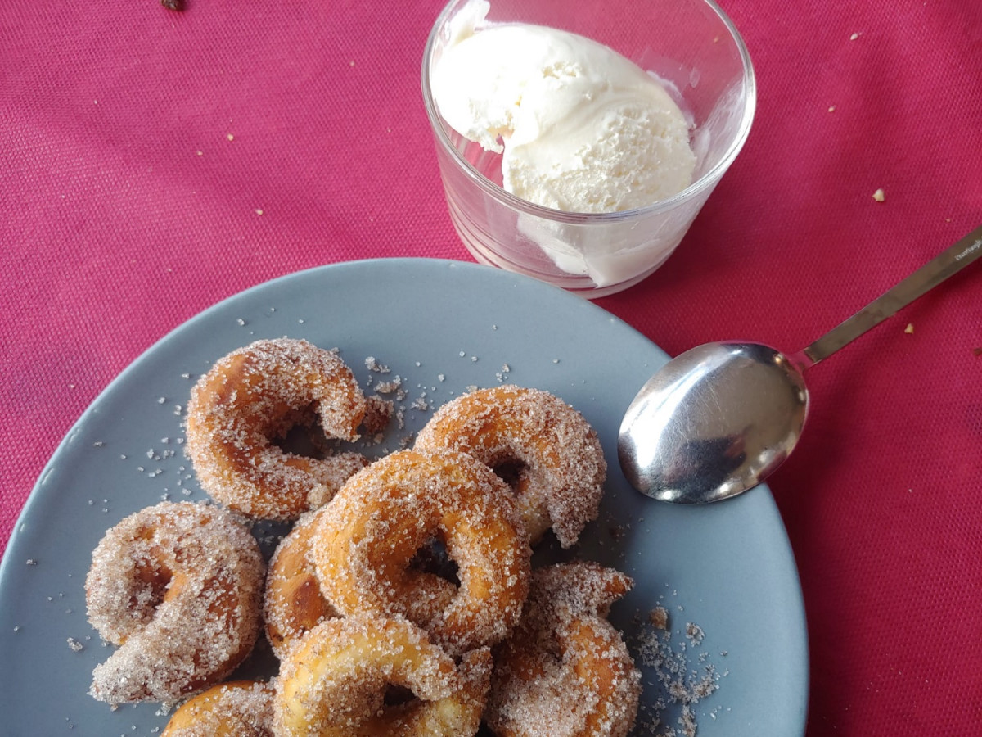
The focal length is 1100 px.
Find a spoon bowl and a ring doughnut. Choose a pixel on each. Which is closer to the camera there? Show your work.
Spoon bowl: pixel (712, 422), depth ~ 32.2 cm
Ring doughnut: pixel (407, 526), depth ~ 28.8 cm
Comparison: 28.8 < 32.2
Closer: ring doughnut
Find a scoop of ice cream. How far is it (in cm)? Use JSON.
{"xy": [565, 118], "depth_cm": 30.9}
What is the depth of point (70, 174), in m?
0.37
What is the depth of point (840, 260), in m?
0.36
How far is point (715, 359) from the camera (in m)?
0.33
